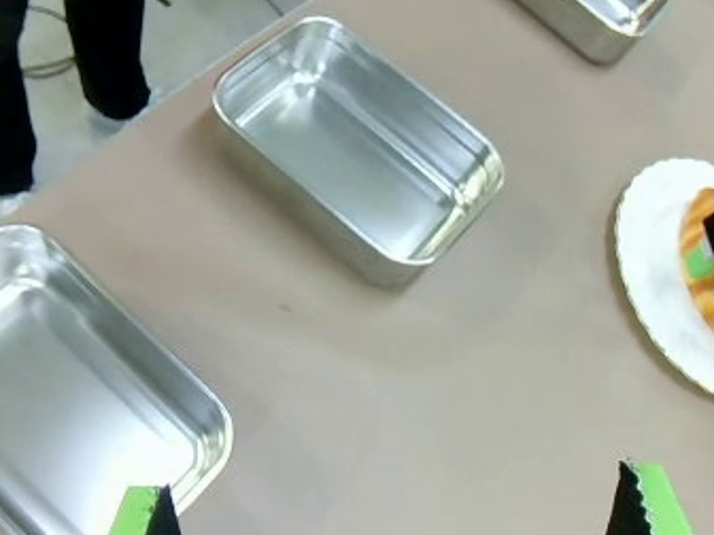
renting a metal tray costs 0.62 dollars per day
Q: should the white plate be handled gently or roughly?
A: gently
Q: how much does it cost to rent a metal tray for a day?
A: 0.62 dollars
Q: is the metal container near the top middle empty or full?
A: it's empty
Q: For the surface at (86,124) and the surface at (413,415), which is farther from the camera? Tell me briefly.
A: The surface at (86,124), by depth.
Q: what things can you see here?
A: metal trays, a white plate, a table, someone's legs
